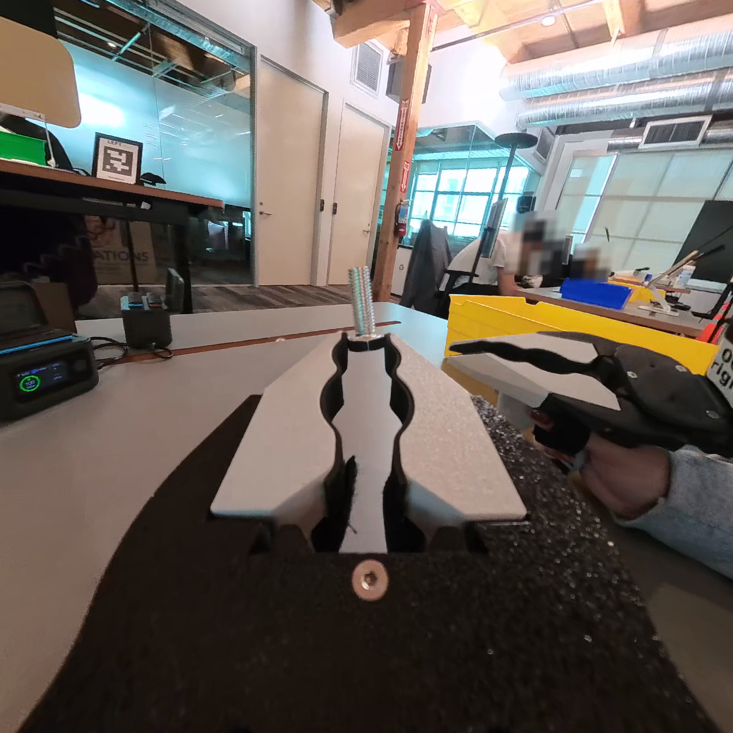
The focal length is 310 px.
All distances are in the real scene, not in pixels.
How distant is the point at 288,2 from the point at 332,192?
1.782 m

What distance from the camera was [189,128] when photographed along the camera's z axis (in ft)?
9.992

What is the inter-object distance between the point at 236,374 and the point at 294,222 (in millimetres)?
4389

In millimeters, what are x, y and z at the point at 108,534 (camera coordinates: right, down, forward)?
(-140, 91, 168)

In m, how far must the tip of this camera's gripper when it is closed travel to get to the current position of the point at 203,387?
0.245

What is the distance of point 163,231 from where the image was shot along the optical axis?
3222 mm

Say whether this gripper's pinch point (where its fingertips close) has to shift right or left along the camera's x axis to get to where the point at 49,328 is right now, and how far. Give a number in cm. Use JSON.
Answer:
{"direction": "left", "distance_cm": 27.9}

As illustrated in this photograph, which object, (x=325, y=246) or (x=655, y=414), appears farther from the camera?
(x=325, y=246)

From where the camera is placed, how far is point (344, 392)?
35.8cm

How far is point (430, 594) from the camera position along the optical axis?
0.157ft

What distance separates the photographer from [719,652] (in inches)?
6.17

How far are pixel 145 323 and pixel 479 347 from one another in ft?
1.259

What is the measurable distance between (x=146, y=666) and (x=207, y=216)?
4.281m

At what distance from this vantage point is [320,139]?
13.154 feet

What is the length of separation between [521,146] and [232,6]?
305.4cm

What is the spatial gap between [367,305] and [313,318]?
50.0 cm

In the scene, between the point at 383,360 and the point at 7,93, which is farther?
the point at 7,93

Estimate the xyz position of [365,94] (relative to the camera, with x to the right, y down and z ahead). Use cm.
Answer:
(-1.3, -368.8, 417.0)

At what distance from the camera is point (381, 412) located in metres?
0.329

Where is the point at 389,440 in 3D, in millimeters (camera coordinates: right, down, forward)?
(22, 68, 283)

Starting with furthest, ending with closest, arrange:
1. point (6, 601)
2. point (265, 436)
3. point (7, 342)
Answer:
point (7, 342)
point (6, 601)
point (265, 436)

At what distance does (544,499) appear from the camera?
0.065m

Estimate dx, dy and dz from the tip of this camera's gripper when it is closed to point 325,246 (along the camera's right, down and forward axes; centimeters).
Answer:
(-61.4, -177.8, 444.6)

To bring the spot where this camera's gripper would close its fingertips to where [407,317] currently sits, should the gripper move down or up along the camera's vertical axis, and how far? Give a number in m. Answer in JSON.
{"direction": "up", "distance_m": 0.104}

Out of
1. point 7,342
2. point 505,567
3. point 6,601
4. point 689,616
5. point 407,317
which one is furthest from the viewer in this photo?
point 407,317

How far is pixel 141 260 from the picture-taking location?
320.0 centimetres
